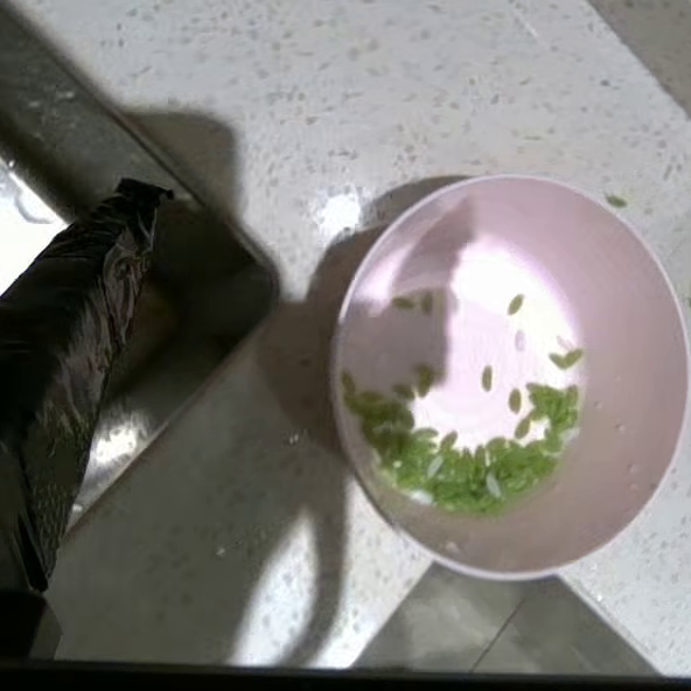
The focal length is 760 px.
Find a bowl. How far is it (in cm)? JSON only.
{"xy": [509, 375], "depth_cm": 26.8}
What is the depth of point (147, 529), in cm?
22.1
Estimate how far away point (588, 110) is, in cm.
28.5
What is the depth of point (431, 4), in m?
0.27
